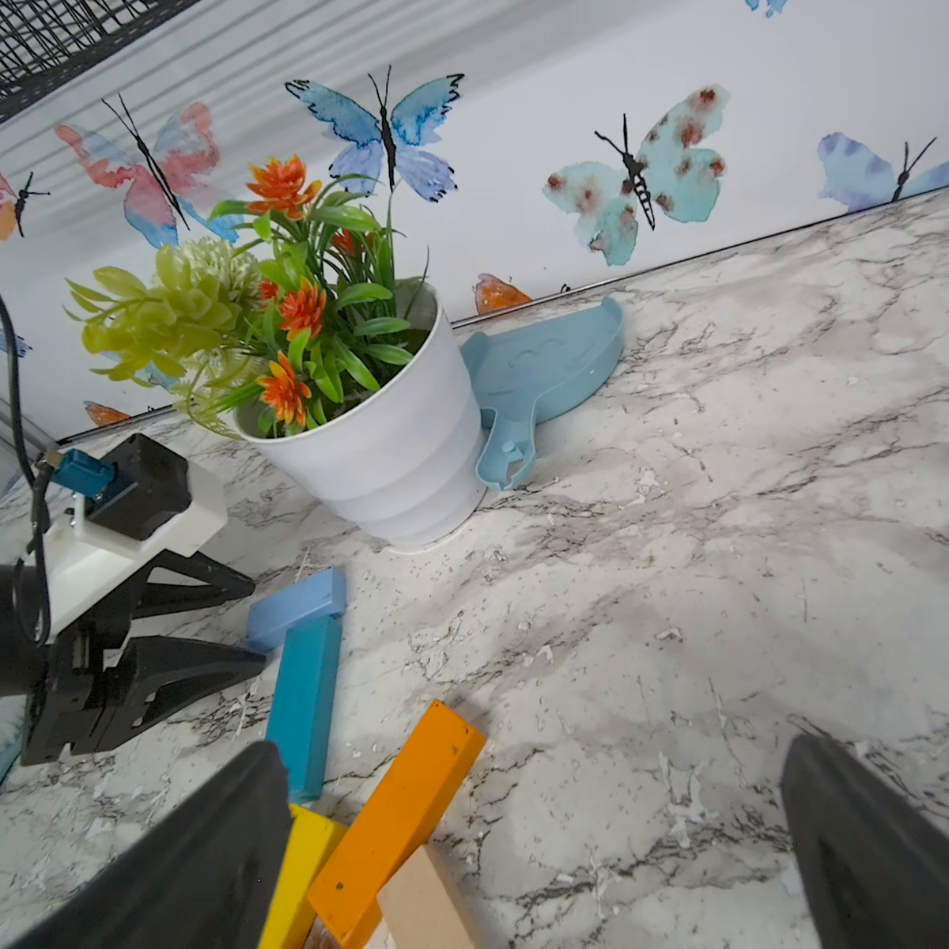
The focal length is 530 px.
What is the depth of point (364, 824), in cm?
23.5
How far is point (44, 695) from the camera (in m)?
0.25
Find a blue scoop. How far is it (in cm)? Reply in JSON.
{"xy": [539, 367], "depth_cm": 42.0}
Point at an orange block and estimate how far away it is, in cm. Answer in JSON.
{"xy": [391, 828], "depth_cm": 23.0}
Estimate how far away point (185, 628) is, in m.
0.37
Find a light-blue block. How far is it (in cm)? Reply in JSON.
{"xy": [318, 598], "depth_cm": 32.5}
